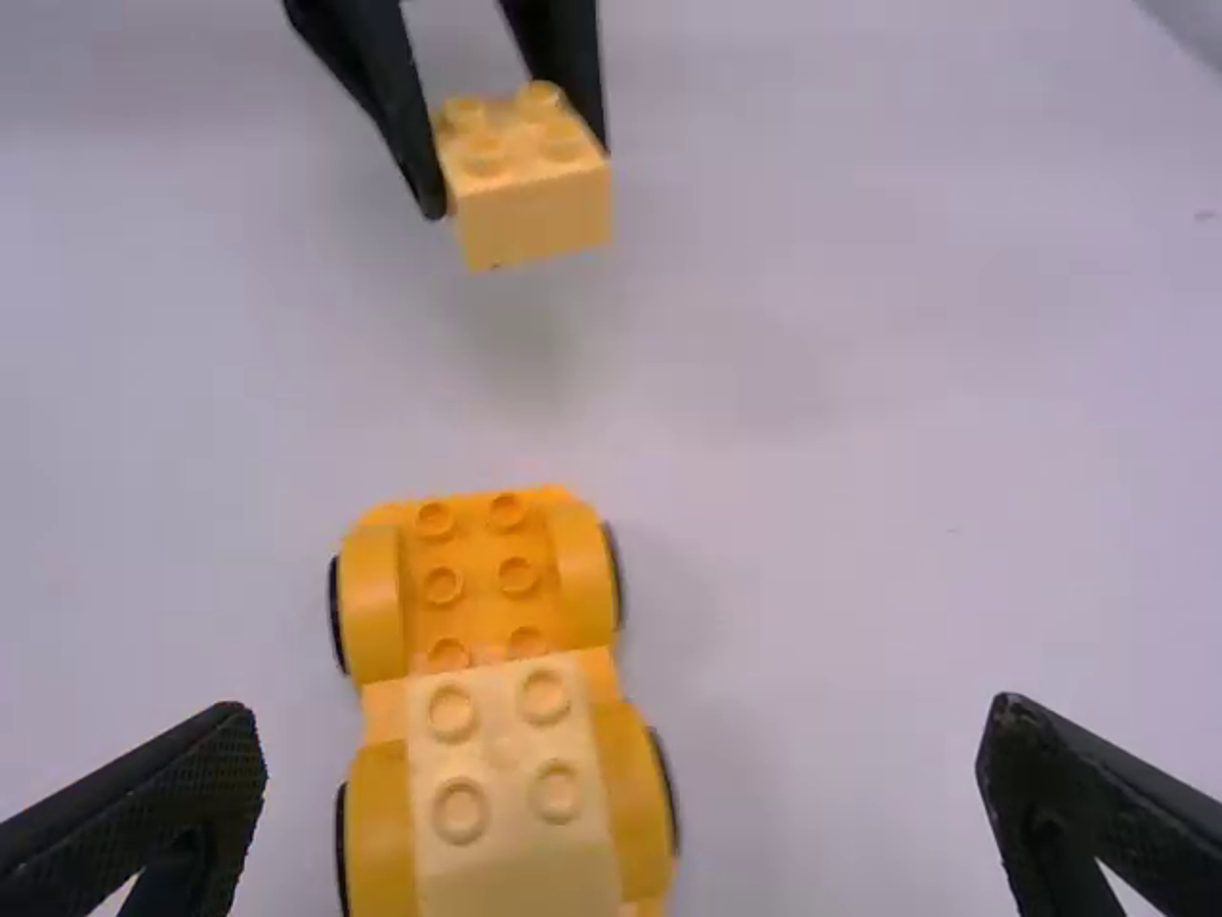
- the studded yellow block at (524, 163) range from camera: 14.5 cm
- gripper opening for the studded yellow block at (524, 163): 3.1 cm
